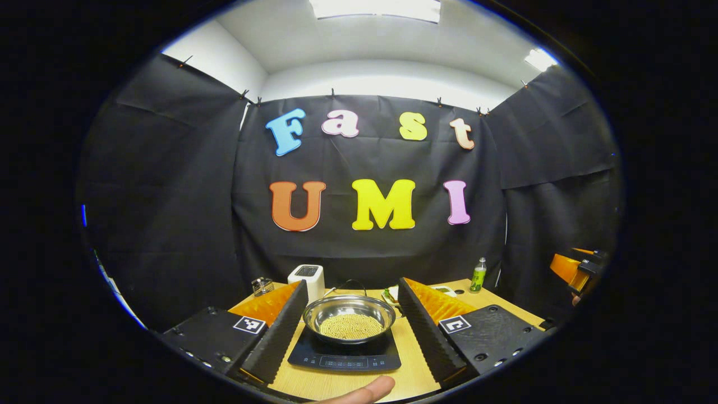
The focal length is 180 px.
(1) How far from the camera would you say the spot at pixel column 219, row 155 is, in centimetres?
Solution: 77.0 centimetres, roughly.
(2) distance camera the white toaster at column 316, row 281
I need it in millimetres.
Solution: 627 millimetres or so.
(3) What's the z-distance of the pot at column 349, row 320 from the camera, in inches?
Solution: About 18.9 inches from the camera.
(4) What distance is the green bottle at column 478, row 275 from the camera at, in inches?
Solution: It's 26.1 inches away.
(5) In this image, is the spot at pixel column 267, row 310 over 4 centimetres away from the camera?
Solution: yes
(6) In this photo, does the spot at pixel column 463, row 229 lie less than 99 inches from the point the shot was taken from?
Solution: yes
